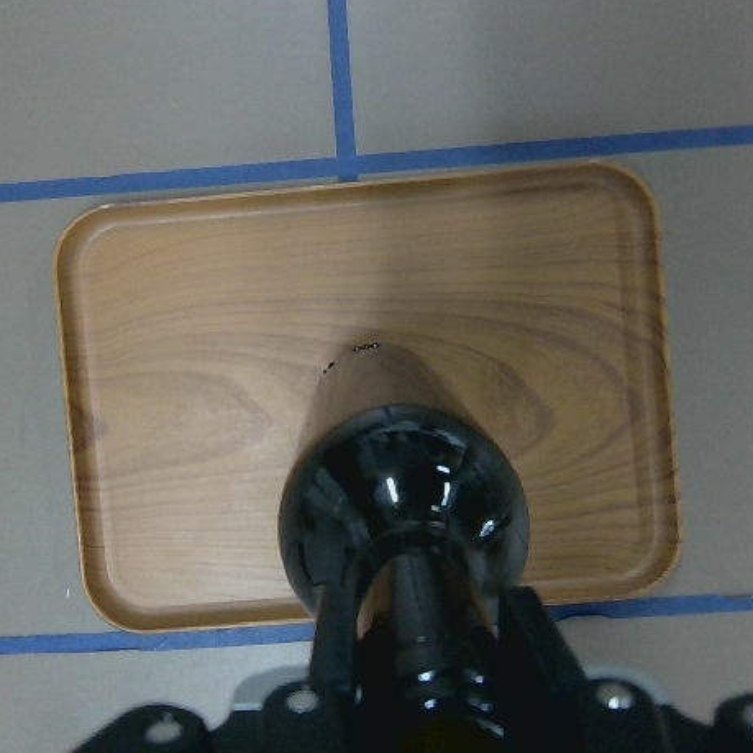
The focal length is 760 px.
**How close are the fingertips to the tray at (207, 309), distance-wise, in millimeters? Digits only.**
272

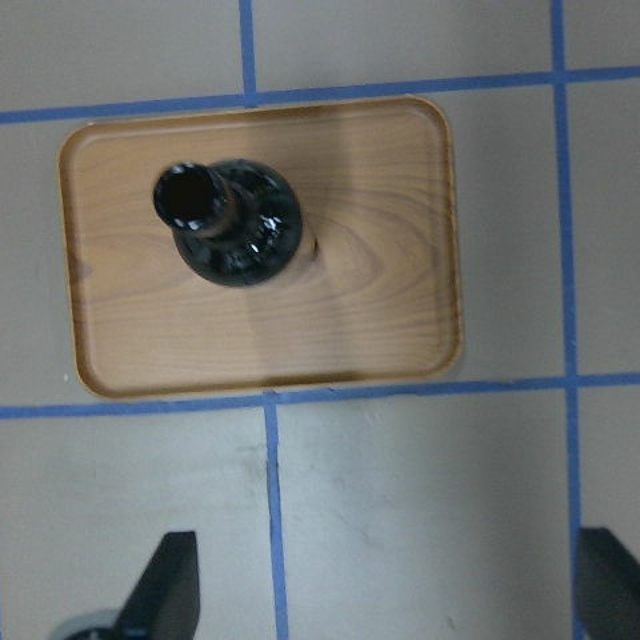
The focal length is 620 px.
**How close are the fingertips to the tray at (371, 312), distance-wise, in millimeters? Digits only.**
339

